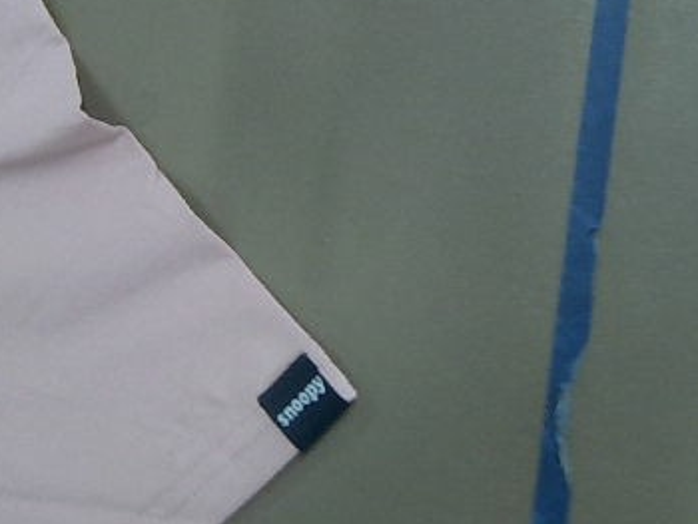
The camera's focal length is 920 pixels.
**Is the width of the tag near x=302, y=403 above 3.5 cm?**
Nope.

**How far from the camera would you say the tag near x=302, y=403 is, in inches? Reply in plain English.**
Along the camera's viewing axis, the tag near x=302, y=403 is 10.5 in out.

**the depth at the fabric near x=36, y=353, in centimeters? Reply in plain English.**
Looking through the camera, the fabric near x=36, y=353 is about 27.9 cm away.

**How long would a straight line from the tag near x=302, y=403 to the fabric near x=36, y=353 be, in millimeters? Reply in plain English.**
The distance from the tag near x=302, y=403 to the fabric near x=36, y=353 is 84 mm.

